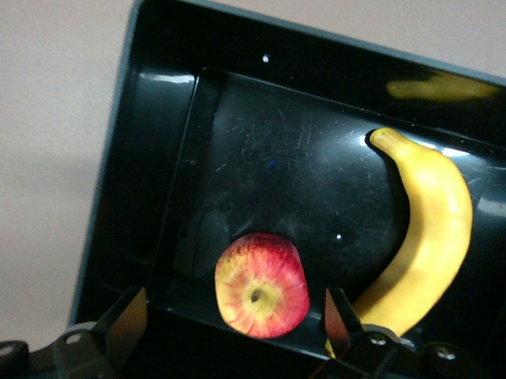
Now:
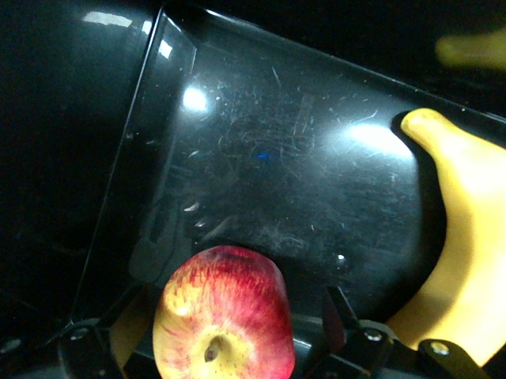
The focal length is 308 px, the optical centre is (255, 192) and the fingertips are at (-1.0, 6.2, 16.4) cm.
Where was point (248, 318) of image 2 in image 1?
[277, 272]
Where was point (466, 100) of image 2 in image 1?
[414, 118]
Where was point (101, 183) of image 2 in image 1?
[164, 197]
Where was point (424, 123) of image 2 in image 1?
[384, 138]
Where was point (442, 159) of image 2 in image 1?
[400, 162]
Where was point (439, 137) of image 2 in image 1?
[396, 147]
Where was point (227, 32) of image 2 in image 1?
[244, 87]
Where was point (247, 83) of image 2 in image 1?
[261, 119]
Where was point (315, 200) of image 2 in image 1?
[316, 197]
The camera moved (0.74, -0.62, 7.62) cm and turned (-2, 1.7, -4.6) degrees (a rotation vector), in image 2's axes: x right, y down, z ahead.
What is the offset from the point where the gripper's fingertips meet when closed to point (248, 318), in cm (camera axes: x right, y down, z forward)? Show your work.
Match in image 1: (277, 272)
Lens distortion: small
Corrected for the turn = (277, 272) rotated by (2, -1.7, 4.6) degrees = (262, 262)
Shift in y = 262 − 318 = -56 px
Pixels from centre = 262 − 192 = 70 px
Depth = (focal length × move down − pixels from centre × move ahead) / shift = (308 × (-0.62) − 70 × 7.62) / (-56) = (-190.96 − 533.4) / (-56) = -724.36 / (-56) = 12.9 cm
Right of the camera = (x − centre x) × depth / focal length = (248 − 255) × 12.9 / 308 = -0.3 cm
Down from the camera = (y − centre y) × depth / focal length = (318 − 192) × 12.9 / 308 = 5.3 cm
From the fingertips = (right, down, depth) − fingertips = (-0.3, 5.3, 12.9) − (-1.0, 6.2, 16.4) = (0.7, -0.9, -3.5) cm
Is that point where the fingertips would close? maybe
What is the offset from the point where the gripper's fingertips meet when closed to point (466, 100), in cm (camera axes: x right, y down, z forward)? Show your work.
Match in image 1: (414, 118)
Lens distortion: small
Corrected for the turn = (414, 118) rotated by (2, -1.7, 4.6) degrees = (410, 120)
Shift in x = 410 − 466 = -56 px
Pixels from centre = 410 − 255 = 155 px
Depth = (focal length × move right − pixels from centre × move ahead) / shift = (308 × 0.74 − 155 × 7.62) / (-56) = (227.92 − 1181.1) / (-56) = -953.18 / (-56) = 17.0 cm
Right of the camera ≈ 11.8 cm
Down from the camera ≈ -5.2 cm
From the fingertips = (right, down, depth) − fingertips = (11.8, -5.2, 17.0) − (-1.0, 6.2, 16.4) = (12.8, -11.4, 0.6) cm
Is that point where the fingertips would close? no
